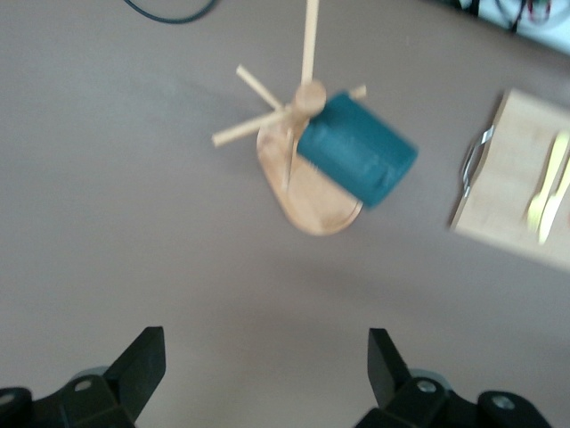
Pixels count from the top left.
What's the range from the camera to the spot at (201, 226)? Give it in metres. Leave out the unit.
0.57
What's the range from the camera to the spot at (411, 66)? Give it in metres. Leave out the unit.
0.55
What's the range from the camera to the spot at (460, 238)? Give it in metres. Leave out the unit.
0.61
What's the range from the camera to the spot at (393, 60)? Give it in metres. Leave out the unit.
0.55
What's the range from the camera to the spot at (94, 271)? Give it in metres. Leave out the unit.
0.57
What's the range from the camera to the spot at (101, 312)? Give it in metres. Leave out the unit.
0.58
